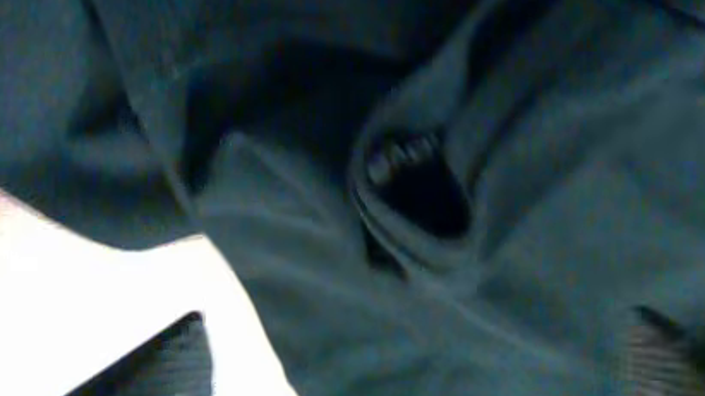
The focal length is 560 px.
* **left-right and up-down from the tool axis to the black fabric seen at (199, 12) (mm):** 61 to the left, 37 up
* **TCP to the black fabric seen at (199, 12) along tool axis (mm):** 83
